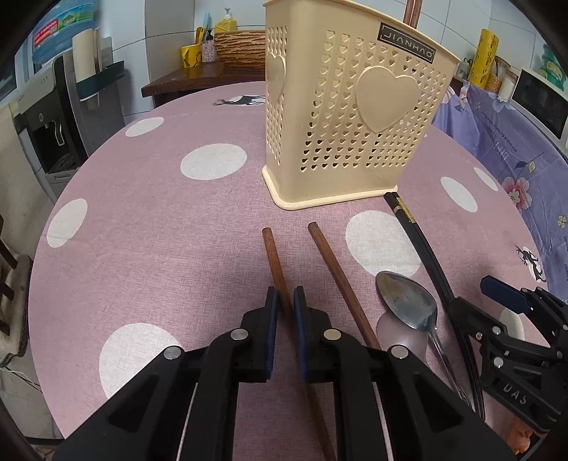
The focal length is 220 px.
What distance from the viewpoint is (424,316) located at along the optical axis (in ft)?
0.371

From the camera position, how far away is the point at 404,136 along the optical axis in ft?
0.466

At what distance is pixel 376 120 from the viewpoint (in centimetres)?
12.1

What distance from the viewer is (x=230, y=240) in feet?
0.496

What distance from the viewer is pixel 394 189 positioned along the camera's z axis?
7.81 inches

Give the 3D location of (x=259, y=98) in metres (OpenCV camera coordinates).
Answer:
(-0.046, -0.258, 0.339)

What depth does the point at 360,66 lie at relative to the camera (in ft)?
0.282

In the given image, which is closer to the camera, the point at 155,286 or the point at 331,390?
the point at 331,390

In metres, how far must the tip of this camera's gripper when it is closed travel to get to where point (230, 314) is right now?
0.035

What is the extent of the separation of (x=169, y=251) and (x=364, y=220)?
155mm

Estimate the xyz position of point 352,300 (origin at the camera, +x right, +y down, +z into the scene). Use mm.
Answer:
(42, 39, 128)

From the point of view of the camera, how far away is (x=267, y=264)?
0.143 m

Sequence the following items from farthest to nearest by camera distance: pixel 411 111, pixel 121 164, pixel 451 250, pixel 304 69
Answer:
pixel 121 164
pixel 451 250
pixel 411 111
pixel 304 69

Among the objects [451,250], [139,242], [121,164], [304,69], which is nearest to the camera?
[304,69]

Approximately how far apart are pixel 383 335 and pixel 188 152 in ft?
0.832

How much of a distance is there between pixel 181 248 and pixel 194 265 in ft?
0.061

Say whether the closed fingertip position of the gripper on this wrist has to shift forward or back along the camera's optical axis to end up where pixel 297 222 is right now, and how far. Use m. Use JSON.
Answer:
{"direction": "forward", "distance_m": 0.036}

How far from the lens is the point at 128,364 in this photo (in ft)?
0.297

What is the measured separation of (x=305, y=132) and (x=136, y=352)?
17.0cm

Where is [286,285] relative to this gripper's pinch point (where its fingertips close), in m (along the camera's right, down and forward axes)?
(0.002, -0.005, 0.004)

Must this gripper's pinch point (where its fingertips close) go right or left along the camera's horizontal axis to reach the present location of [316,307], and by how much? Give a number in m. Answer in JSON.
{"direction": "right", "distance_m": 0.020}

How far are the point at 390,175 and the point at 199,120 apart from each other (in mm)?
267

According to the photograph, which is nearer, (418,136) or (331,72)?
(331,72)

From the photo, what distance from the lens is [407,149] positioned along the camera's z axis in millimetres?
155

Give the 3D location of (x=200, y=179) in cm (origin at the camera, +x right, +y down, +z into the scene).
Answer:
(-7.9, -5.5, 18.9)

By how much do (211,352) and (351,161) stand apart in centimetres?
15.1
